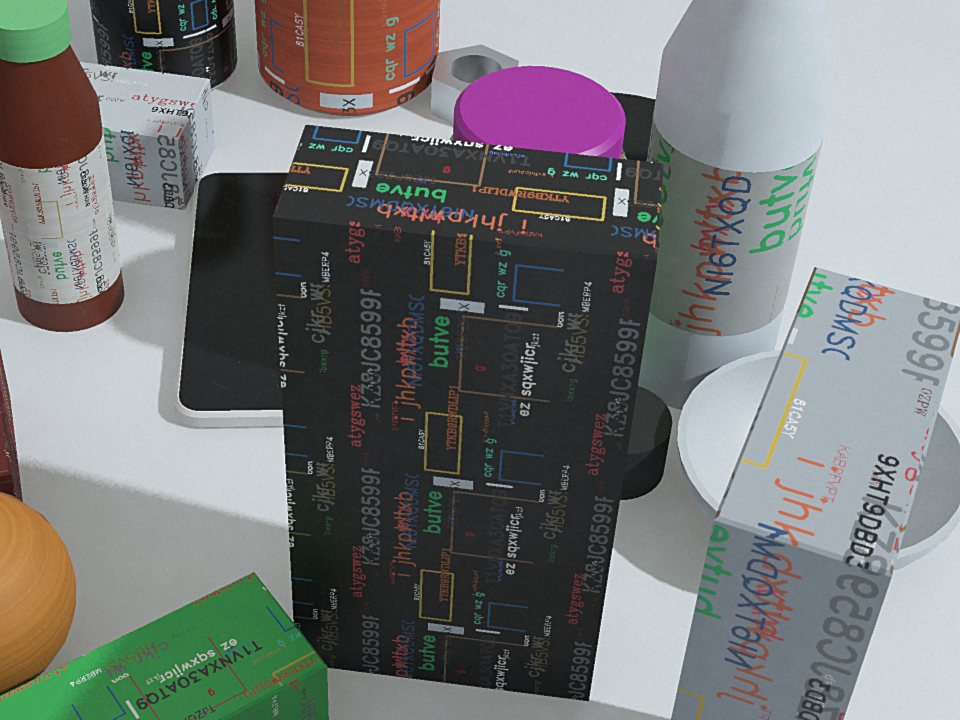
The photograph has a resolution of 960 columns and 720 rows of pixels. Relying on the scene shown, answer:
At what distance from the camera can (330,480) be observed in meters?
0.473

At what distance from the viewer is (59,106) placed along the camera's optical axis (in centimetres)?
58.4

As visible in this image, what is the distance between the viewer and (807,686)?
0.355m

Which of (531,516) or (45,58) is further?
(45,58)

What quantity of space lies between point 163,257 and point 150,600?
0.183 m

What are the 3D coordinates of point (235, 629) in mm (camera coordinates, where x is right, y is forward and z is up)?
(-75, 500, -83)

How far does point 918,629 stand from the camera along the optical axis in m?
0.558

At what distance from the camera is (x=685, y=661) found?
1.198 ft

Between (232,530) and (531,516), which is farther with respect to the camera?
(232,530)

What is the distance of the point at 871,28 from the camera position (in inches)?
33.35

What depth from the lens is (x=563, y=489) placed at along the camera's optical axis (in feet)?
1.520

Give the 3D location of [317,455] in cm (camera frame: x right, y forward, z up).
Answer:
(-4.6, 46.6, -2.7)

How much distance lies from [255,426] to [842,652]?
0.318 meters

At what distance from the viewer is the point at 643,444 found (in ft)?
1.912

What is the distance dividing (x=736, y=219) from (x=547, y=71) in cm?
8.3

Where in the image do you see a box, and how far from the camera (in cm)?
[458, 400], 44.5 cm

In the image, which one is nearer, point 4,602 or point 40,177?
point 4,602

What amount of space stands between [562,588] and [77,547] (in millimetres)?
182
